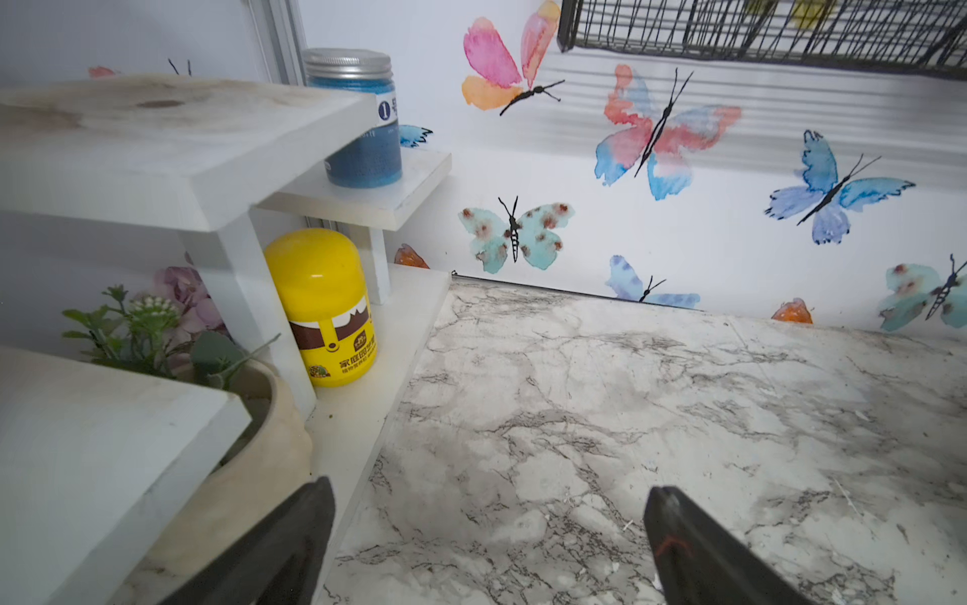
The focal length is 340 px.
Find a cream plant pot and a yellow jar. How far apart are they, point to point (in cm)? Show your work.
Cream plant pot: pixel (267, 471), depth ≈ 19.1 cm
Yellow jar: pixel (314, 257), depth ≈ 25.1 cm
Difference across the image ≈ 12.1 cm
Depth difference = 25.1 − 19.1 = 6.0 cm
Total distance = √(difference across the image² + depth difference²) = √(12.1² + 6.0²) = 13.5 cm
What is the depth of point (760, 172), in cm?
38.6
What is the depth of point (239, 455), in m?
0.175
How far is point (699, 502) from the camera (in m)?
0.268
